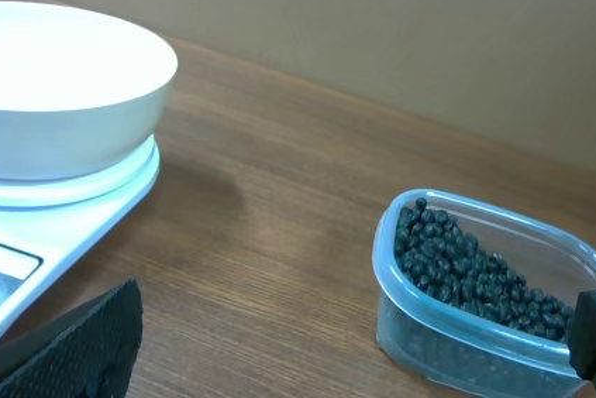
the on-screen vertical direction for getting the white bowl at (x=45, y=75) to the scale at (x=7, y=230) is down
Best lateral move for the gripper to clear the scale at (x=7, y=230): right.
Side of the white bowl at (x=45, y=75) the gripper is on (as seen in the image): right
